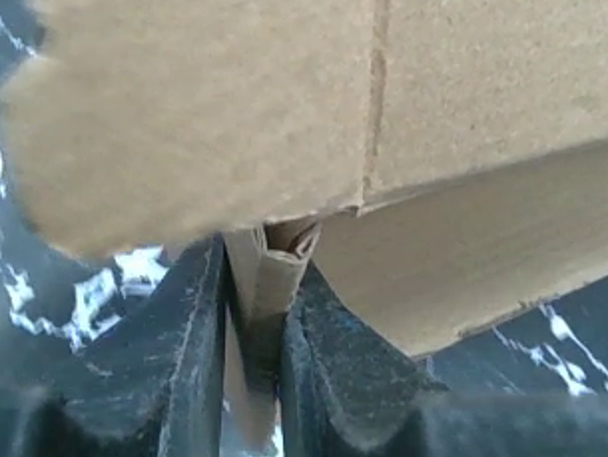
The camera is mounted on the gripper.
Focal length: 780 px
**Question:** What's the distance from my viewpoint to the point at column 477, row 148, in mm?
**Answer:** 94 millimetres

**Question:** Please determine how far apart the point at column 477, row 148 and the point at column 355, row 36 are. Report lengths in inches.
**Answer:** 1.0 inches

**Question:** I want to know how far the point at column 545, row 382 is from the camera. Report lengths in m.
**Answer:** 0.268 metres

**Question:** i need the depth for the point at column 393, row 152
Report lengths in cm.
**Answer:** 8.7 centimetres

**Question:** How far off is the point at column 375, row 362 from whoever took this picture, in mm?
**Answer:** 89 millimetres

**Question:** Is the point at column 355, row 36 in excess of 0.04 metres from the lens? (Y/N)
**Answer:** Y

